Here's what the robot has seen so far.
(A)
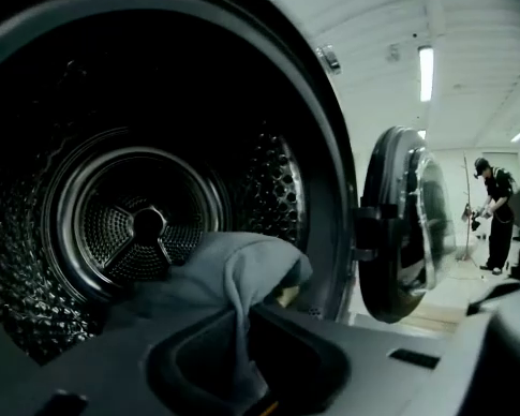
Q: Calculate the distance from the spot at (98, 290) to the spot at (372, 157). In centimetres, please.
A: 71 cm
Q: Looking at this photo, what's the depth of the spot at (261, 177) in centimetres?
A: 46 cm
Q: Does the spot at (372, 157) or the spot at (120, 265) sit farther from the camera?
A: The spot at (120, 265)
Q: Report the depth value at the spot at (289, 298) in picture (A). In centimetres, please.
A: 24 cm
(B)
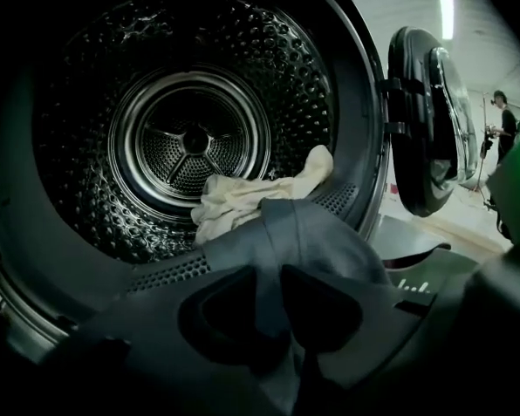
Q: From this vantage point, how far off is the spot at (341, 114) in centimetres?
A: 18 cm
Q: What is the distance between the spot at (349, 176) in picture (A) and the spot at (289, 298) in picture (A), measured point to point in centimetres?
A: 22 cm
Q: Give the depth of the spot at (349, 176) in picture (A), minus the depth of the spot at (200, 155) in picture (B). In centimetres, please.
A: -19 cm
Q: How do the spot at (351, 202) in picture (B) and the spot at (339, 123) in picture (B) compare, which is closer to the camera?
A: The spot at (351, 202) in picture (B)
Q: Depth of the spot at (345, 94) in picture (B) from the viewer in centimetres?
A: 15 cm
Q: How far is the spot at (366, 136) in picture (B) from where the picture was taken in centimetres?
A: 15 cm
